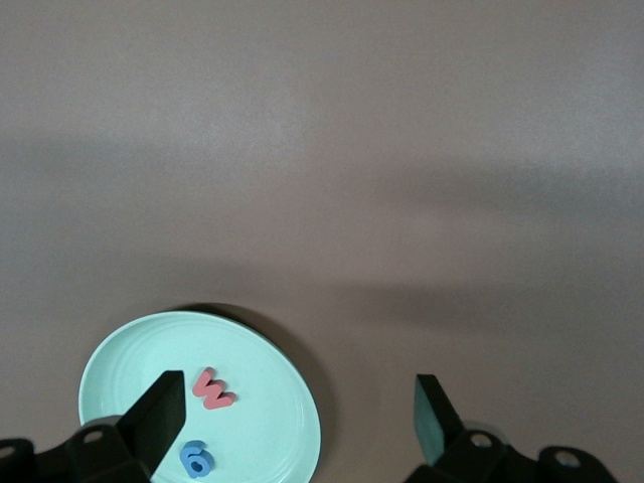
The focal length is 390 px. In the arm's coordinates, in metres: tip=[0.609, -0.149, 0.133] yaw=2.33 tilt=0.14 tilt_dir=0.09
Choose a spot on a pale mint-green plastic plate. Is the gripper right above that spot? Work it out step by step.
Pale mint-green plastic plate: pixel (263, 440)
Going straight down, the gripper lands at: (327, 291)
Offset right in the image ≈ -0.057 m
Offset up in the image ≈ -0.134 m
Image right, in the arm's axes = (cos(yaw), sin(yaw)) = (cos(2.33), sin(2.33)) = (-0.688, 0.725)
Image up, in the arm's axes = (-sin(yaw), cos(yaw)) = (-0.725, -0.688)
Move = offset right · image right + offset up · image up = -0.057 · (-0.688, 0.725) + (-0.134) · (-0.725, -0.688) = (0.136, 0.051) m
Target = tip + move = (0.609, -0.149) + (0.136, 0.051) = (0.745, -0.098) m
Length of the move = √(0.136² + 0.051²) = 0.145 m
Lined up (within 0.02 m)? 0.145 ≥ 0.02, so no
